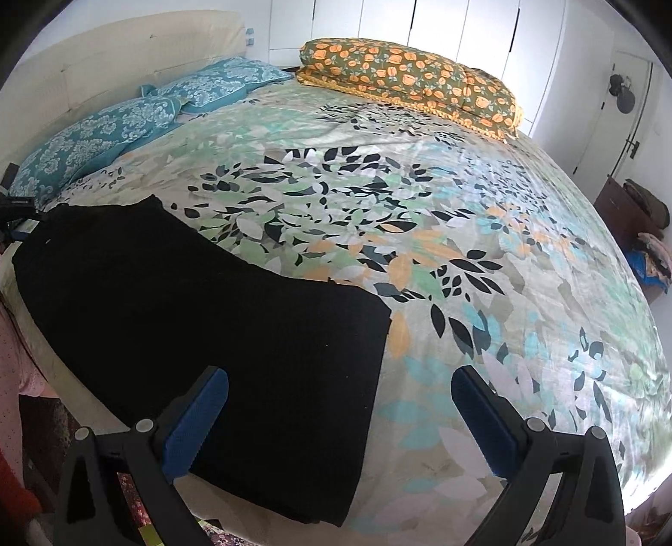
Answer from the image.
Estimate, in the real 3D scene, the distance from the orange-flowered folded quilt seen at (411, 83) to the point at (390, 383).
1.040 m
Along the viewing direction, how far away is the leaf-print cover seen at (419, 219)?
0.361 m
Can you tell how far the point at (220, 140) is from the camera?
0.525 m
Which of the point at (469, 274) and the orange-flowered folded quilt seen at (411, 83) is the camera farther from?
The orange-flowered folded quilt seen at (411, 83)
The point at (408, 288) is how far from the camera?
0.266 m
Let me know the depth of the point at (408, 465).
0.143 m
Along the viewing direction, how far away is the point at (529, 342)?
0.225 m
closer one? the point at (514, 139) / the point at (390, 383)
The point at (390, 383)
